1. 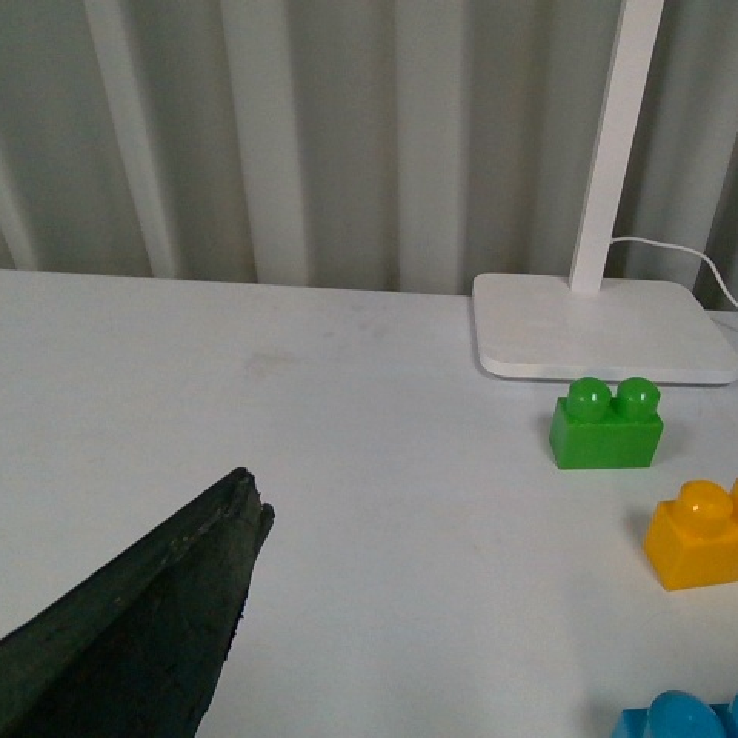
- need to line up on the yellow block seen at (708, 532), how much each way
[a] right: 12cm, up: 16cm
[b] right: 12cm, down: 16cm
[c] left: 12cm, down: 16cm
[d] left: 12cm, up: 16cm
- b
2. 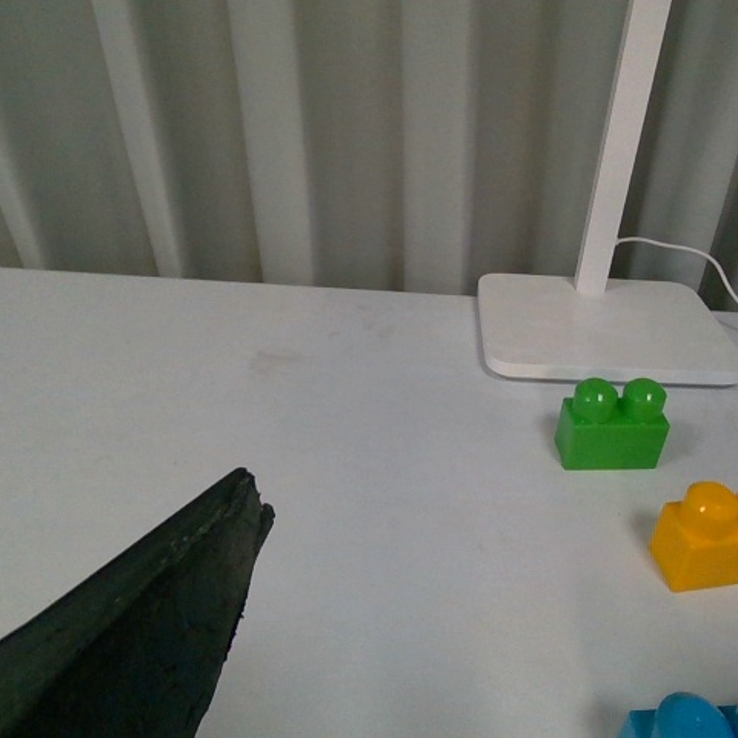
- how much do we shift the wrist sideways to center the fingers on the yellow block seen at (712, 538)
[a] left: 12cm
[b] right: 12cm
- b
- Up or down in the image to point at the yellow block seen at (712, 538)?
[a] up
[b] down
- b
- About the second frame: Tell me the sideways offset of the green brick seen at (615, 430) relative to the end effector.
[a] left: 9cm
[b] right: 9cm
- b
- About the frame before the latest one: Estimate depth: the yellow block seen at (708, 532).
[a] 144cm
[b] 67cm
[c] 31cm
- c
